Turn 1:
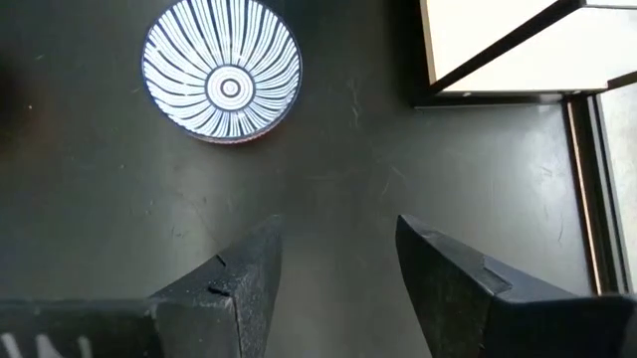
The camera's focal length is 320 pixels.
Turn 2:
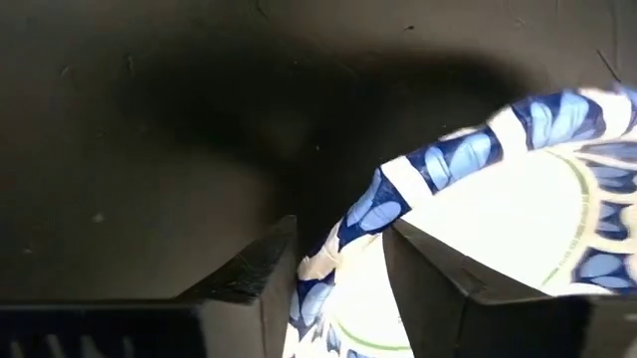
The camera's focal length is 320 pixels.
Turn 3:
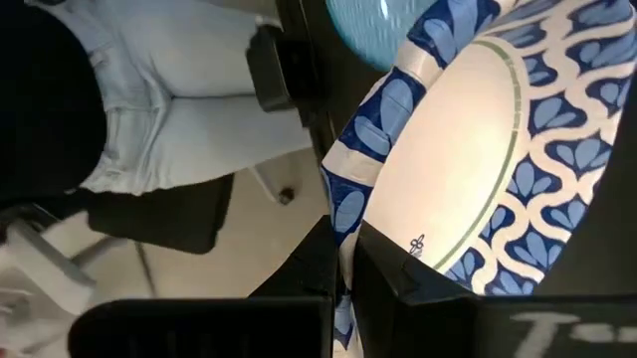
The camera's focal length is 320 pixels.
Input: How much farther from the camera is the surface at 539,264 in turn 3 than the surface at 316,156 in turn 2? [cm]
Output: 4.4 cm
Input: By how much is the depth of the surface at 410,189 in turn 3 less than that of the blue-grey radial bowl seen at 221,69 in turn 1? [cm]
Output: 14.3 cm
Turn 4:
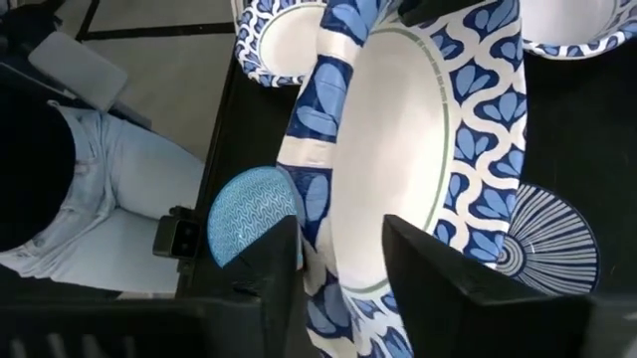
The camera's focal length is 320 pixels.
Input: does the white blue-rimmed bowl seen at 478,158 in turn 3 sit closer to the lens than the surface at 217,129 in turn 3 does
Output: yes
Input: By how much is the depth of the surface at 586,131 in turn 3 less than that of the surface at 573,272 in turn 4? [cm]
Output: 11.6 cm
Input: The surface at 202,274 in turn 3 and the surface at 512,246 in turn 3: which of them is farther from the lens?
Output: the surface at 202,274 in turn 3
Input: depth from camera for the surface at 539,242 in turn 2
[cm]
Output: approximately 15.3 cm
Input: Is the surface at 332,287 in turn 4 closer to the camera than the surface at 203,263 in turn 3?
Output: yes
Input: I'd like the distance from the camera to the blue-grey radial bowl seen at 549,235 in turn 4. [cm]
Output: approximately 28.9 cm
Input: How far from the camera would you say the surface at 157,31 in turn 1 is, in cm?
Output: approximately 23.9 cm
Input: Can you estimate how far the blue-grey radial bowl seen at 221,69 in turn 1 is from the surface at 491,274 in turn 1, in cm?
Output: approximately 28.2 cm
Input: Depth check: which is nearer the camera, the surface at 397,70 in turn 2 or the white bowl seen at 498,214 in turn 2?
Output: the surface at 397,70 in turn 2
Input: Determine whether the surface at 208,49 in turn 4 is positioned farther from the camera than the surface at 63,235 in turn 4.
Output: yes
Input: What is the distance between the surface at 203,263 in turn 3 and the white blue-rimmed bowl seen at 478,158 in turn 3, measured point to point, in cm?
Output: approximately 139.5 cm
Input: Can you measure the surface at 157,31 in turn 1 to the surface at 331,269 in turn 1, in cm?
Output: approximately 24.5 cm
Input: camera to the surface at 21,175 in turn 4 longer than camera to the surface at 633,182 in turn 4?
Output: yes
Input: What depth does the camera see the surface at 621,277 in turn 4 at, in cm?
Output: approximately 28.7 cm
